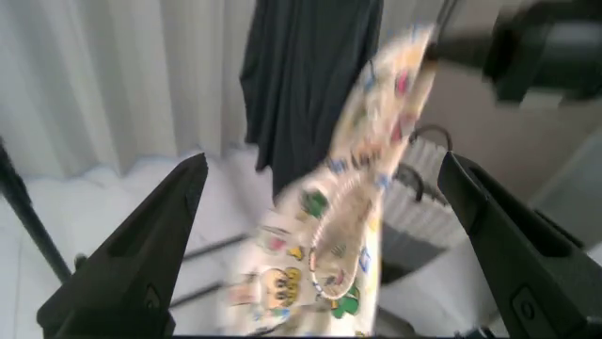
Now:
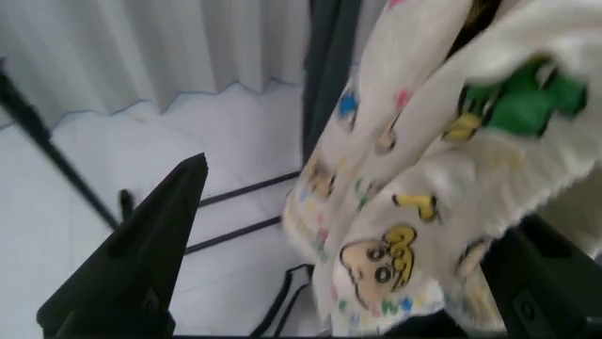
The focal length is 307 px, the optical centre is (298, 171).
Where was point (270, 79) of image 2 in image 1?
[228, 143]
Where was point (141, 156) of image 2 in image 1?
[100, 220]
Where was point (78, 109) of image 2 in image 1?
[32, 174]
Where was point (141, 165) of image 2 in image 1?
[100, 228]
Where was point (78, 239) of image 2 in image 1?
[25, 312]
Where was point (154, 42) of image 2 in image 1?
[121, 112]
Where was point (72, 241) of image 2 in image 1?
[18, 314]
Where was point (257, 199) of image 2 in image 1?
[219, 258]
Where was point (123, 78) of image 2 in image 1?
[85, 144]
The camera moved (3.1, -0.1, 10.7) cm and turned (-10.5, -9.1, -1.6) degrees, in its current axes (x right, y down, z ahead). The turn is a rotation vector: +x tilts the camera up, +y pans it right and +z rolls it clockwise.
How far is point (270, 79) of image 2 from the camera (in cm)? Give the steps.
Same point in image 1: (228, 143)
Lens distortion: small
Corrected for the turn = (228, 143) rotated by (10.5, 9.1, 1.6) degrees = (278, 85)
Parallax in x = 278 - 270 = 8 px, too small to triangulate
Depth: about 139.2 cm
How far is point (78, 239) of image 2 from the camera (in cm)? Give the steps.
Same point in image 1: (25, 312)
Lens distortion: small
Corrected for the turn = (25, 312) rotated by (10.5, 9.1, 1.6) degrees = (112, 231)
Parallax in x = 112 - 78 = 34 px
Pixels from centre = 112 - 298 = -186 px
Depth = (focal length * move right - pixels from centre * move ahead) / parallax = (307 * 3.1 - (-186) * 10.7) / 34 = (951.7 - (-1990.2)) / 34 = 2941.9 / 34 = 86.5 cm
